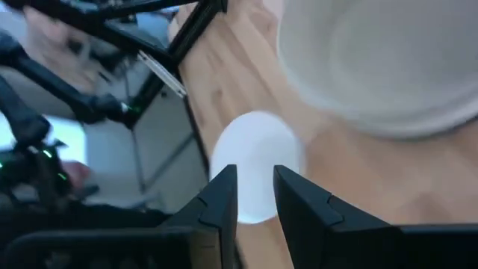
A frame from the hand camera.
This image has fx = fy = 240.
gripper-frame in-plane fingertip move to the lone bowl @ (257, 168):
right: 0.020m; down: 0.143m
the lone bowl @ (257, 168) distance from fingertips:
0.302m
